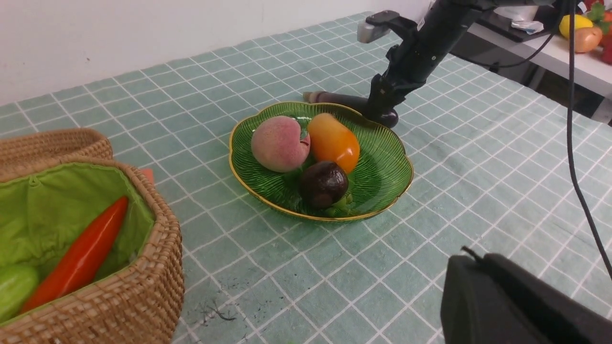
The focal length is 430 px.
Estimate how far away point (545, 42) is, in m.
1.01
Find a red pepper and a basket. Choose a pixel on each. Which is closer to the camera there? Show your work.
Red pepper: pixel (73, 275), depth ≈ 35.1 cm
Basket: pixel (124, 309), depth ≈ 29.9 cm
Comparison: 29.9 < 35.1
Answer: basket
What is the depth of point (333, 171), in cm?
49.9
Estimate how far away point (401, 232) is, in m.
0.52
